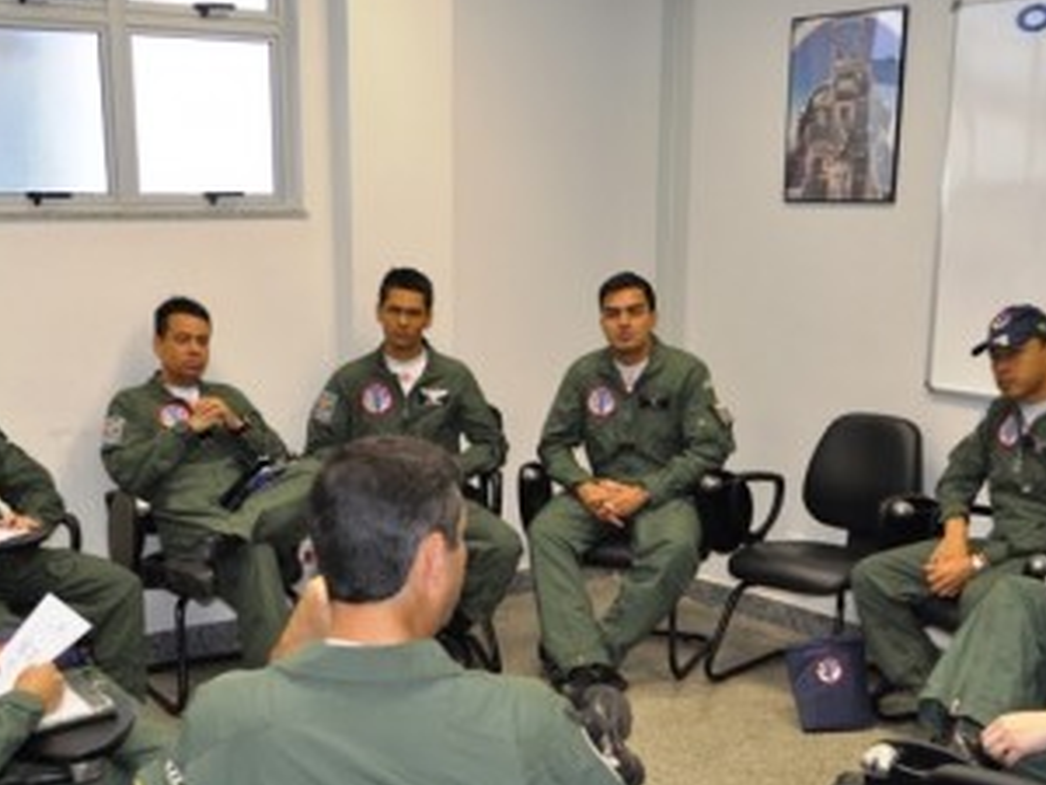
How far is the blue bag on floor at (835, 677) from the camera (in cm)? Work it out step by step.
Opposite edges: (831, 633), (831, 733)
Actual span ~ 29.1 cm
Apparent span = 733 - 633 = 100 px
Focal length ~ 1450 px
Depth = focal length * actual span / apparent span = 1450 * 29.1 / 100 = 421.9 cm
